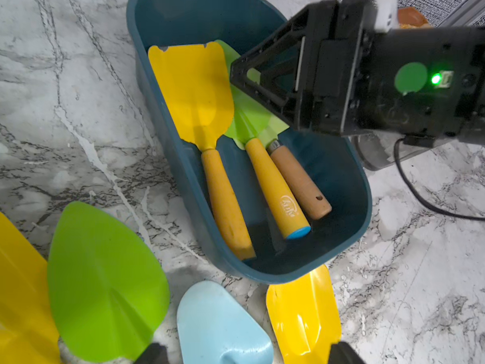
<question>To shift a digital zoom from framing the wooden handle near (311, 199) to framing the light blue shovel near (226, 345), which horizontal direction must the view pan in the image, left or right?</question>
<answer>left</answer>
<question>If this image were mirrored left-to-right, would the wooden handle then be to the left or right of the light blue shovel near (226, 345)?</question>
<answer>left</answer>
<question>If the photo were rotated 90 degrees clockwise, which would be further left: the wooden handle or the light blue shovel near (226, 345)?</question>
<answer>the light blue shovel</answer>
